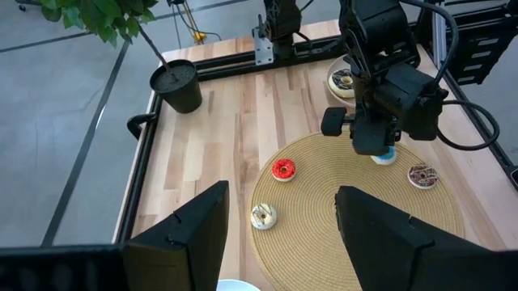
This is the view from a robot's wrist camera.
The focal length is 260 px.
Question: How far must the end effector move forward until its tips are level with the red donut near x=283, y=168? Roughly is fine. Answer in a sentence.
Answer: The gripper's remaining advance to be level with the red donut near x=283, y=168 is 0.40 metres.

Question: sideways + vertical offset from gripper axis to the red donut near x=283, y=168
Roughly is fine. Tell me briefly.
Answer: Move 0.03 metres to the right and 0.17 metres down.

